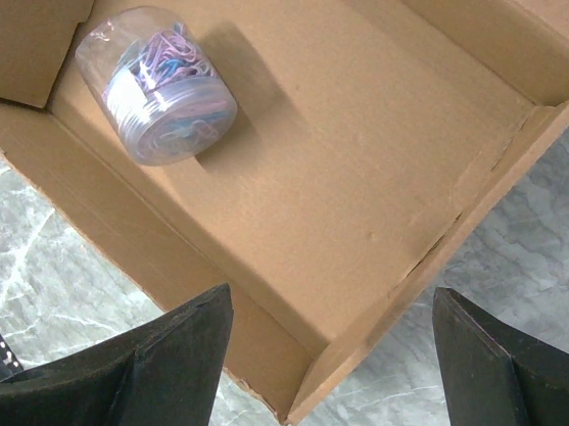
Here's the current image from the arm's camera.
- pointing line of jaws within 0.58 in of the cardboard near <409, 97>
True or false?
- false
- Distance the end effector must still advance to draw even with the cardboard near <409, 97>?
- The cardboard near <409, 97>: 4.7 in.
